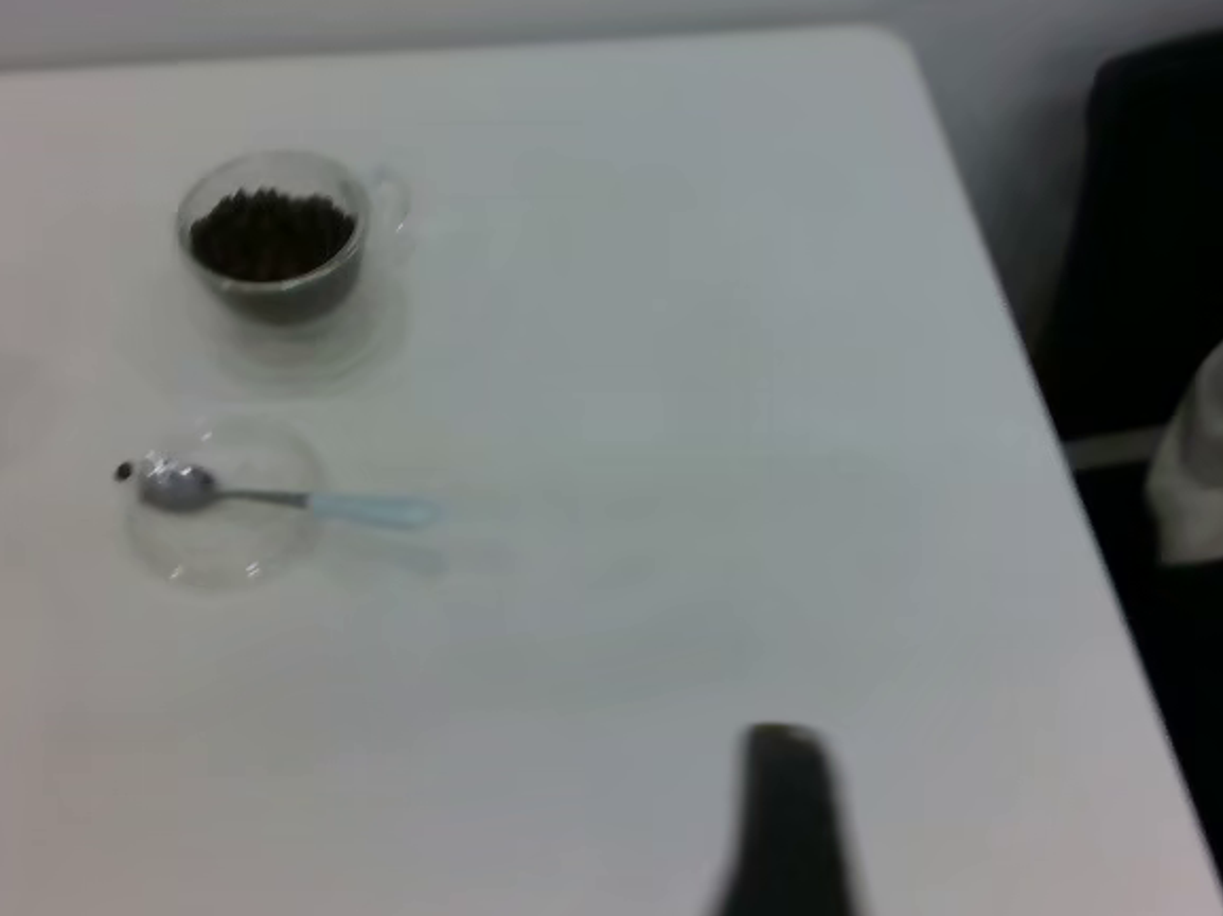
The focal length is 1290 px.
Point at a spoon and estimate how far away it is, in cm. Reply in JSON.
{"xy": [176, 486], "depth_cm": 57.5}
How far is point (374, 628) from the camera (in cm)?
54.7
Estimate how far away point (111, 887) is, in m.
0.49
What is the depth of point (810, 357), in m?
0.63
